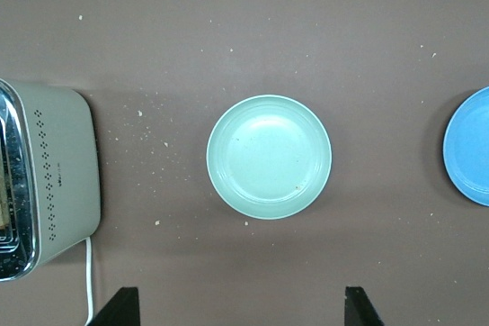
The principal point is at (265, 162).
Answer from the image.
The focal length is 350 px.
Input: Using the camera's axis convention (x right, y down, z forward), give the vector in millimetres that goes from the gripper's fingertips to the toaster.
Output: (-269, -109, 264)
